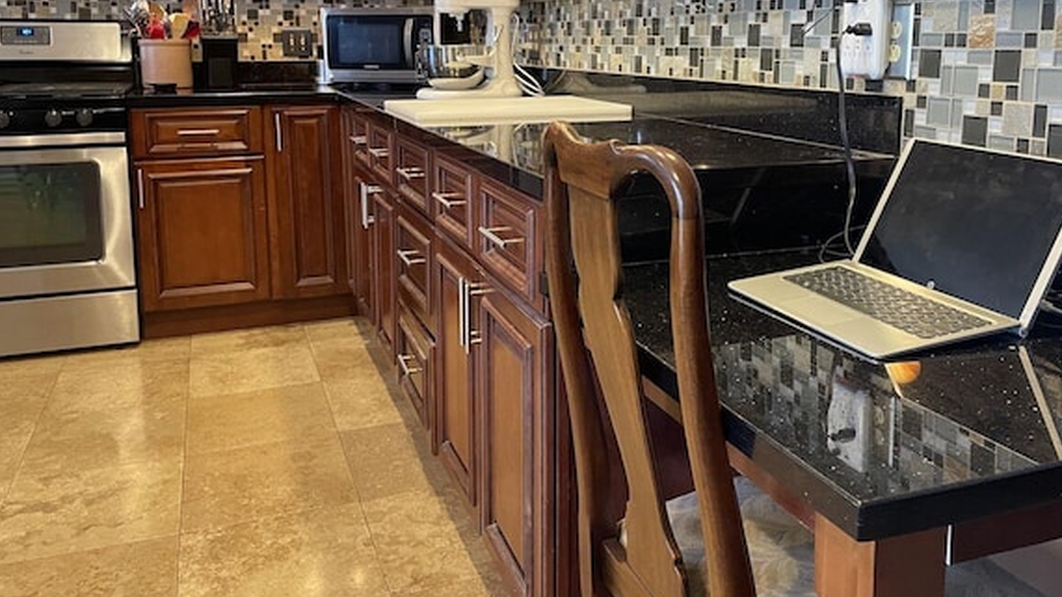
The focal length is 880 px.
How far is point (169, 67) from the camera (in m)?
3.19
